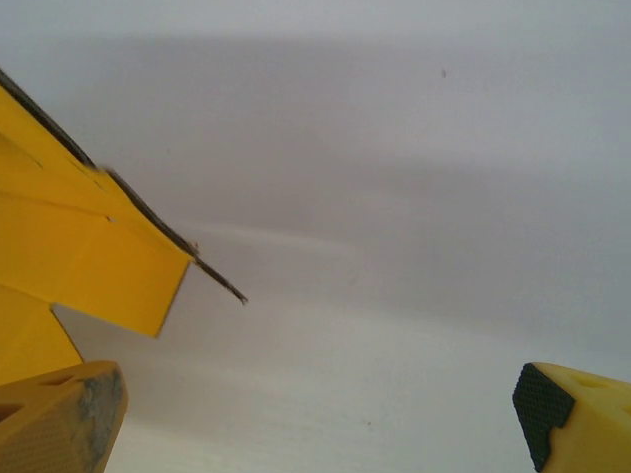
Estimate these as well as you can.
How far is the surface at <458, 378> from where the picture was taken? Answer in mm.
approx. 205 mm

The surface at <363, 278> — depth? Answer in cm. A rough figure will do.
approx. 23 cm

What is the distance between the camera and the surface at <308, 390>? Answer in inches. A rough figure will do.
approx. 8 in

